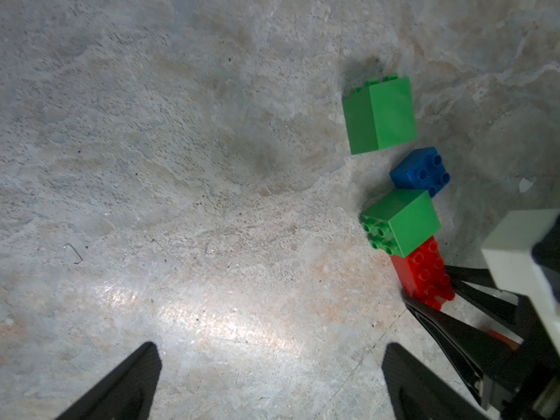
Pulling the blue lego brick at (x=419, y=172) toward the side edge of the photo it's farthest from: left or right?
Answer:
left
As the camera sees it, are both 'the gripper isn't left of the green brick at (x=400, y=220)' and 'the green brick at (x=400, y=220) isn't right of the gripper' true?
Answer:
no
Would pulling the green brick at (x=400, y=220) to the left bring it closer to the centre of the photo?
Answer:
yes
